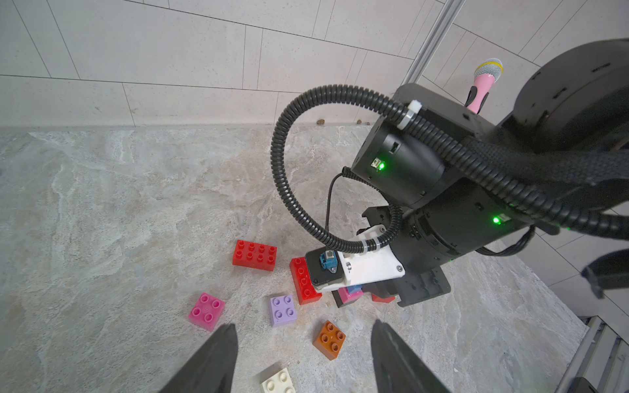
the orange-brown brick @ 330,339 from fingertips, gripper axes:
3 cm to the right, 19 cm down, 12 cm forward
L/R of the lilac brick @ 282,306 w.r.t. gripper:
Left
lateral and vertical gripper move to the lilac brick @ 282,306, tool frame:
3 cm to the left, 16 cm down
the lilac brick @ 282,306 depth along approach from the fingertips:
14 cm
